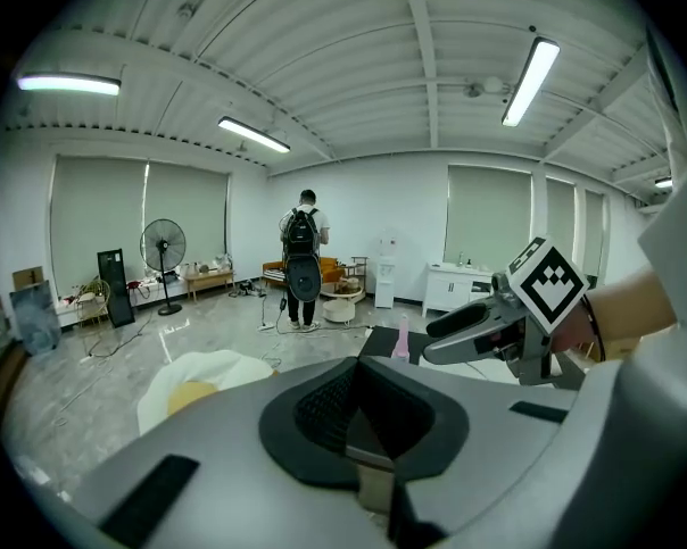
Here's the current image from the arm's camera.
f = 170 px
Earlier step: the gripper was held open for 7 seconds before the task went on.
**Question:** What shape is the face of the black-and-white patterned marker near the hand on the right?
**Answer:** The marker's face is square.

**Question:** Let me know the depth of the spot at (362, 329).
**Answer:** About 2.12 m from the camera.

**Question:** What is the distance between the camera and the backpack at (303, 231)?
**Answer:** Roughly 1.47 m from the viewpoint.

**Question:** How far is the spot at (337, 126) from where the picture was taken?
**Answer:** The spot at (337, 126) sits about 2.17 m away.

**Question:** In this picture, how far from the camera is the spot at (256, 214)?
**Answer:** The spot at (256, 214) sits about 3.80 m away.

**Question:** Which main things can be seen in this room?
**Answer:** A person wearing a backpack, a standing fan, window blinds, a white cabinet, ceiling lights and a gripper are in view.

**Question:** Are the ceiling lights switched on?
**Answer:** Yes, they are lit.

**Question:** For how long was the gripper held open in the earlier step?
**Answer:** It was held open for 7 seconds.

